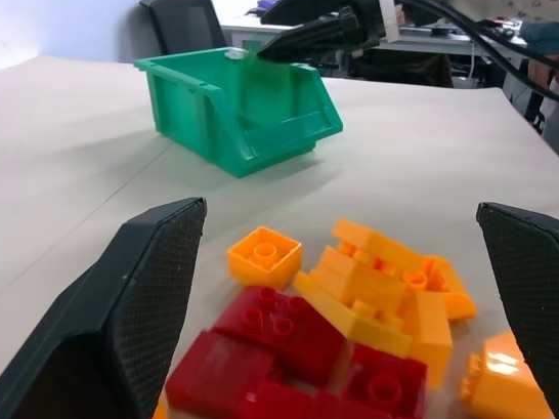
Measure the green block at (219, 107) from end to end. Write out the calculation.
True size ≈ 17.8 cm
Endpoints: (156, 129), (318, 75)
Size in the image = sqrt((318 - 156)^2 + (129 - 75)^2) = 171 px
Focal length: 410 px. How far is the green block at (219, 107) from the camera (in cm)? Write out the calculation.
Depth = focal length * true size / size in the image = 410 * 17.8 / 171 = 42.7 cm
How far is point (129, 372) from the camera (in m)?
0.061
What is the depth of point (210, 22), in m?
1.243
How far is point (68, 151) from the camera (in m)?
0.392
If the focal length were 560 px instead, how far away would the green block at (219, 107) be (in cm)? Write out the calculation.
Depth = focal length * true size / size in the image = 560 * 17.8 / 171 = 58.3 cm
